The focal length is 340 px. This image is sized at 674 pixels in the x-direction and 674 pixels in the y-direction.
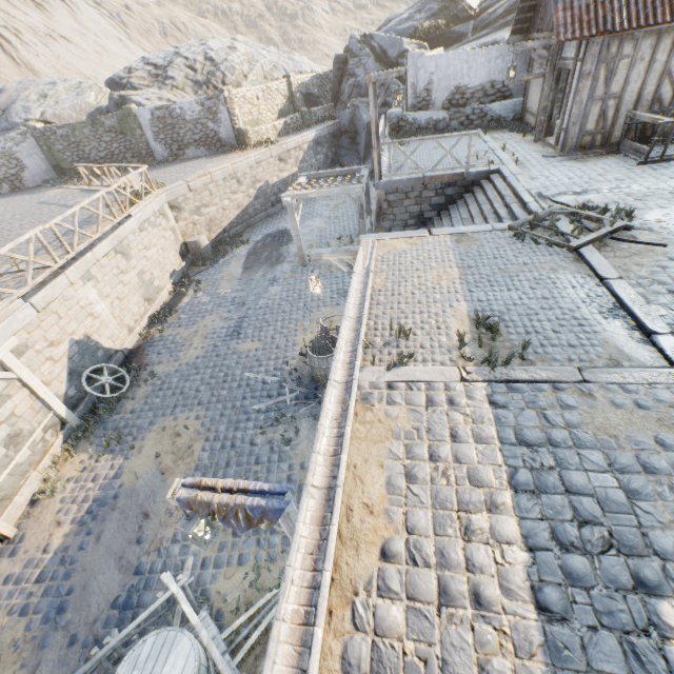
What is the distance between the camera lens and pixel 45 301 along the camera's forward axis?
8859 mm

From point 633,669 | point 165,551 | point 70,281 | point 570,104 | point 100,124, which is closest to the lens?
point 633,669

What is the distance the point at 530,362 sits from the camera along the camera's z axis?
4539 mm

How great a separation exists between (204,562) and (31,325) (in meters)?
7.26

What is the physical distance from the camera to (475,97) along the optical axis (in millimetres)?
15398

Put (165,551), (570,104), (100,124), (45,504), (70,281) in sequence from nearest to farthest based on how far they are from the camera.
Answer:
(165,551), (45,504), (70,281), (570,104), (100,124)

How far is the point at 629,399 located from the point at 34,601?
33.1 ft

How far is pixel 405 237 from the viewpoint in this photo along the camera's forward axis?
26.5 ft

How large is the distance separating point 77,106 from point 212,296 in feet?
67.6

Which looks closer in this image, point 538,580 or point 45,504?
point 538,580

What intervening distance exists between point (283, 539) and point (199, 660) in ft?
8.42

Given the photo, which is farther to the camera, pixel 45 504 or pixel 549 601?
pixel 45 504

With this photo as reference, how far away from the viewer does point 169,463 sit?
26.4ft

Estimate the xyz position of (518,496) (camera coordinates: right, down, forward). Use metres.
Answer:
(1.75, 1.54, 3.25)

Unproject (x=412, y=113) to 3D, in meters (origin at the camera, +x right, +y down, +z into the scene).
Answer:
(3.63, -10.78, 16.23)

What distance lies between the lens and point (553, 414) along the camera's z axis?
12.7 ft

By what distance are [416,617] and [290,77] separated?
29.3 meters

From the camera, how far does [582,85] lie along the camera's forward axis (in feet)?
32.1

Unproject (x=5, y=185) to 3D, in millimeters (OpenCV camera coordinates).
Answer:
(-21898, -9992, 22281)

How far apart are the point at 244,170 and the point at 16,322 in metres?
14.1

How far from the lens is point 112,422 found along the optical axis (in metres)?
9.35

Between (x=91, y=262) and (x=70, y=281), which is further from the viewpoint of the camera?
(x=91, y=262)

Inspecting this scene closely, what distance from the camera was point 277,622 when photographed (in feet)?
8.91
